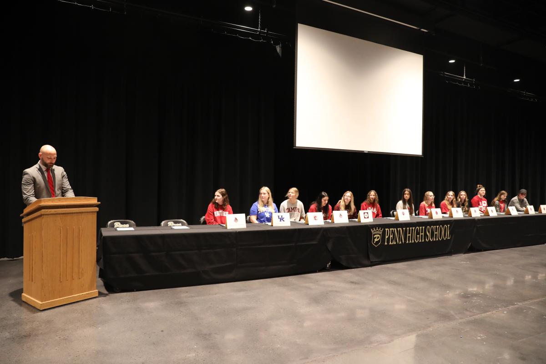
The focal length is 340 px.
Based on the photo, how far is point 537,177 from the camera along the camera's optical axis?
988 centimetres

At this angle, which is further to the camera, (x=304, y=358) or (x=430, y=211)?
(x=430, y=211)

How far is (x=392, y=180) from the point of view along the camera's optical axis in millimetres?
7391

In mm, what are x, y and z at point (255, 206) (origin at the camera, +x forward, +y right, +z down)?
(4250, -211, 307)

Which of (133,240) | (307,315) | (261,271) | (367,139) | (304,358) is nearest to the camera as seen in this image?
(304,358)

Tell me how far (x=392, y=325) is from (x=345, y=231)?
1.58 m

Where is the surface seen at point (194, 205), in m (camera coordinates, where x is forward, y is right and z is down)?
(5.39, -1.23, 0.37)

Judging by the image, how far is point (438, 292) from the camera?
10.2ft

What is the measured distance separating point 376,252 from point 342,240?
1.77ft

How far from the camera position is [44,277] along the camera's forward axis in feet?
8.09

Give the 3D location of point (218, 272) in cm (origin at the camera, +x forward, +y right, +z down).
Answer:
(325, -52, 86)

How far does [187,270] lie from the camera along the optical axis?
123 inches

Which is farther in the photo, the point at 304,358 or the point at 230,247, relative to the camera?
the point at 230,247

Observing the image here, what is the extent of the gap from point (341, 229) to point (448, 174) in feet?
18.5

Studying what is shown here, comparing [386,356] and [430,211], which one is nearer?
[386,356]

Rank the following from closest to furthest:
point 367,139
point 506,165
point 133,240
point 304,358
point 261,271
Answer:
point 304,358, point 133,240, point 261,271, point 367,139, point 506,165

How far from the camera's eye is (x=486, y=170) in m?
8.88

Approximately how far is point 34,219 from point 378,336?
2.59 meters

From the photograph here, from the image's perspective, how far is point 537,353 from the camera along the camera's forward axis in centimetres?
198

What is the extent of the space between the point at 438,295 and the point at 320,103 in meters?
3.15

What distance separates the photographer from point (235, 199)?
569 centimetres

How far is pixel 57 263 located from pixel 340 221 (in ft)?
9.39

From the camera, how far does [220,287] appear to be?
3141 mm
